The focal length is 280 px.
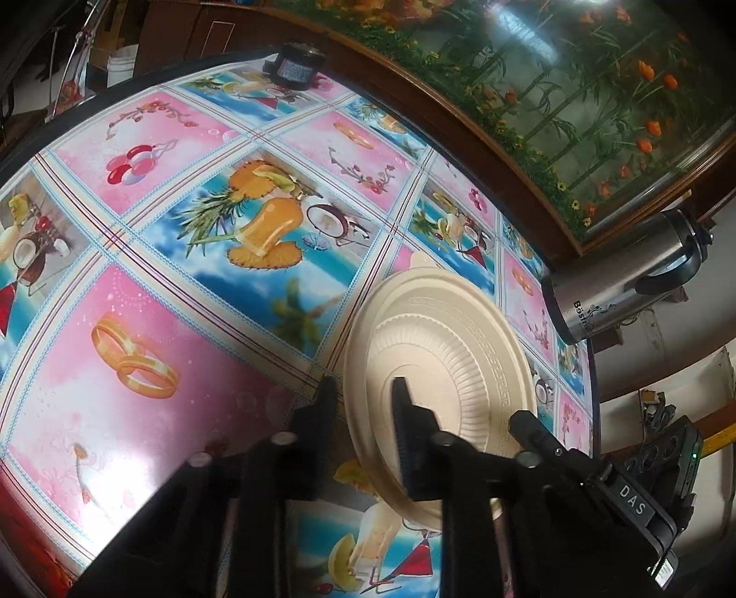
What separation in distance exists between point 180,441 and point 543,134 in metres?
1.284

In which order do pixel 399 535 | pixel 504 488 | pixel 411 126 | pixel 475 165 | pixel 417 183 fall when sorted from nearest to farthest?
pixel 504 488 → pixel 399 535 → pixel 417 183 → pixel 411 126 → pixel 475 165

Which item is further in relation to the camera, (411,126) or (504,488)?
(411,126)

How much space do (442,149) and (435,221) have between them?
0.205 m

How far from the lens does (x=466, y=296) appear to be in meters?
0.168

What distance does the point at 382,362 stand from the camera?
0.509 ft

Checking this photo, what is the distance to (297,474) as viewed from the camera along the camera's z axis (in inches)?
2.85

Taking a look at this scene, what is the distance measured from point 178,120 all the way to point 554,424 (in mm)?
489

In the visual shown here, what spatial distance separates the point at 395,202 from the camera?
0.249 meters

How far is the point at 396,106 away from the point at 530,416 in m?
1.053

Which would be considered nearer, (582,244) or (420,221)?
(420,221)

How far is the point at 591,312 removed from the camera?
0.312m

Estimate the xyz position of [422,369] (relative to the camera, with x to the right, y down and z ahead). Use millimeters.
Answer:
(37, 37, 172)

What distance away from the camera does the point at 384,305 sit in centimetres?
12.9

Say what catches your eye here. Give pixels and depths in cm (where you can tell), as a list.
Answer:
- dark jar (296, 67)
- steel flask (617, 285)
- cream plate (441, 359): 17.9 cm
- table (184, 330): 11.5 cm

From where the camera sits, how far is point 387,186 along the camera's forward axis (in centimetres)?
25.5

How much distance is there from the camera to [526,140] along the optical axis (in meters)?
0.824

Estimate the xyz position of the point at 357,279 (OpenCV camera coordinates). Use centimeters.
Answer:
(-0.5, -2.0, 18.5)
